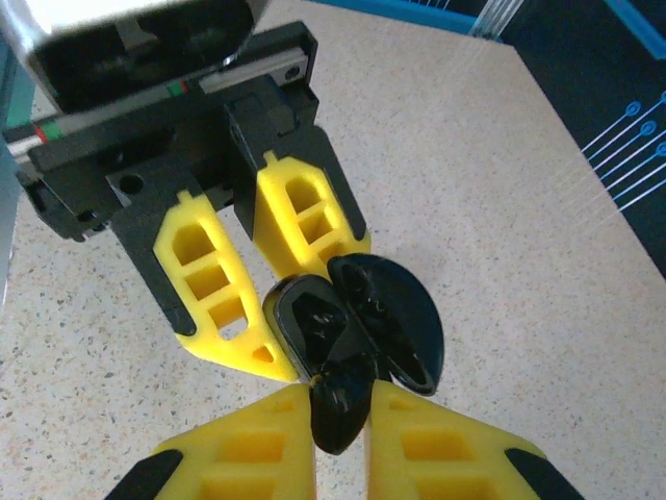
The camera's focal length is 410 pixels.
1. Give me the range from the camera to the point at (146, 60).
0.077m
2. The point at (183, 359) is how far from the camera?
0.286m
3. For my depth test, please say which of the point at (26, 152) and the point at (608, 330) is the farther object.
the point at (608, 330)
